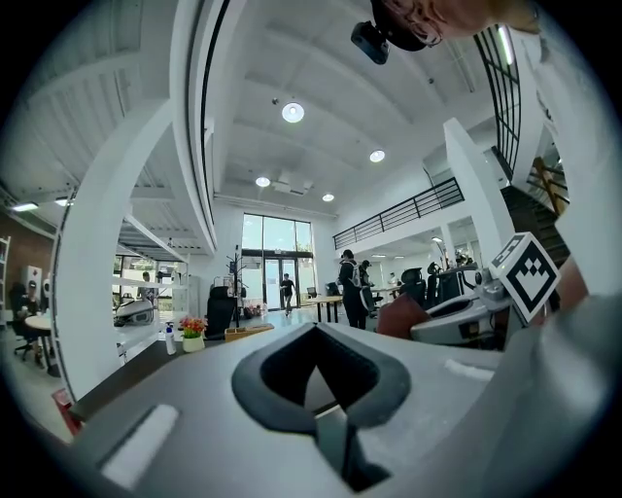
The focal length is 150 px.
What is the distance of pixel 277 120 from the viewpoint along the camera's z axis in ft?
10.625

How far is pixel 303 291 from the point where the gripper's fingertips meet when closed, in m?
6.459

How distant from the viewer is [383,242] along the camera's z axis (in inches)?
195.87

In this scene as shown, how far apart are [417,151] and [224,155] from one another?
6541 millimetres

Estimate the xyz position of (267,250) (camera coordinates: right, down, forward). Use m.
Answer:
(-1.859, 0.052, 5.973)

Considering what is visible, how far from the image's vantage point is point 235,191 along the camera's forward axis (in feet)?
17.314

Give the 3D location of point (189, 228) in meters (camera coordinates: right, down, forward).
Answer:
(-3.072, -0.529, 3.003)

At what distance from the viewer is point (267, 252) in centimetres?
596.3

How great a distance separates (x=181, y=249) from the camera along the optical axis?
4.025 meters

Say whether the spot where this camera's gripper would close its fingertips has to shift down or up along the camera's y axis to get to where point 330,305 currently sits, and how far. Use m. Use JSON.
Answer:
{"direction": "down", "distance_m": 1.334}

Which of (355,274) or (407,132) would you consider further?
(407,132)

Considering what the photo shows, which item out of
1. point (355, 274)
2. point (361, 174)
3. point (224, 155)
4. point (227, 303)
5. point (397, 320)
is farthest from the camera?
point (361, 174)

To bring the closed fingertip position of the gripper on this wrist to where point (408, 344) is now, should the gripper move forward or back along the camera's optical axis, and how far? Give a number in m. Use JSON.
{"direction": "back", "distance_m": 0.050}

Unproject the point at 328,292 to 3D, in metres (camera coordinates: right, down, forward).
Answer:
(0.732, 1.874, 6.177)

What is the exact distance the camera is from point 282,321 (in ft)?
13.674

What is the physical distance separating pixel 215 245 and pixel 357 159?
586.7cm

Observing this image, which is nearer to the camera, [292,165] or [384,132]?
[384,132]

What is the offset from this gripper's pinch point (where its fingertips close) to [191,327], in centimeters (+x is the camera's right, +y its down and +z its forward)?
(-63.0, 35.2, 46.8)

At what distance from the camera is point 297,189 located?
549.9cm

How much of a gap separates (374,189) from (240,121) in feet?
17.088

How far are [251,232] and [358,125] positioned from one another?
5.403 meters

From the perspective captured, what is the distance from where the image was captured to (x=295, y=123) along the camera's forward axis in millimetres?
3393

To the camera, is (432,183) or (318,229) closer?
(432,183)

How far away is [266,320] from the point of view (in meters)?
4.336

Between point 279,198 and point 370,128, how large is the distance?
14.493 feet

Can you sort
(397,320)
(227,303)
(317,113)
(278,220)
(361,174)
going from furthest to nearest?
(278,220) → (361,174) → (317,113) → (227,303) → (397,320)

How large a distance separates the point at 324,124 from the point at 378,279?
5.988 metres
